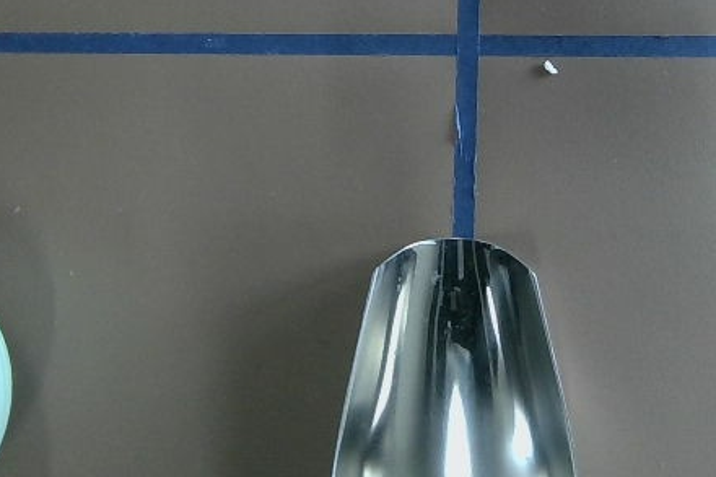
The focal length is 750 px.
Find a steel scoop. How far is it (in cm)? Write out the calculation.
Location: (502, 468)
Endpoints: (350, 384), (558, 384)
Size in pixels = 558 - 350 = 208 px
Physical size ~ 8.7 cm
Distance from the camera = focal length * physical size / size in pixels = 750 * 8.7 / 208 = 31.4 cm
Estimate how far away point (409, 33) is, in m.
0.354
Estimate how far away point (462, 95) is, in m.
0.350
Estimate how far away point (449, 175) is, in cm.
34.7
